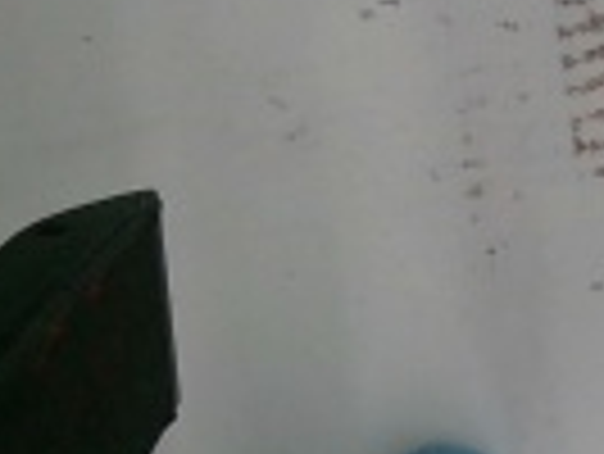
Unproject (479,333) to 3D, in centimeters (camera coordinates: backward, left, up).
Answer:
(-35.9, -6.6, -3.9)

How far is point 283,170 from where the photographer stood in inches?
14.34

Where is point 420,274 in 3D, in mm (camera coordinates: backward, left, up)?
(-361, -44, -17)

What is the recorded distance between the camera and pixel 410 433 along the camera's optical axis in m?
0.360

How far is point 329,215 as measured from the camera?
1.191ft

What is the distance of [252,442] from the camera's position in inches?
14.31

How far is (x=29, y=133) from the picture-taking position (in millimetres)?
370

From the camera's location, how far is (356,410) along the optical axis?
0.361 meters

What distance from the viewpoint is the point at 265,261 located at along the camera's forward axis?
364 millimetres

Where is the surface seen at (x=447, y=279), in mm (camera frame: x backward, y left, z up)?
(-360, -54, -19)

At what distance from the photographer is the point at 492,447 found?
0.358 metres

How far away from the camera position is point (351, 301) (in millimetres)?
362

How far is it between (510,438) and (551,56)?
0.142 metres
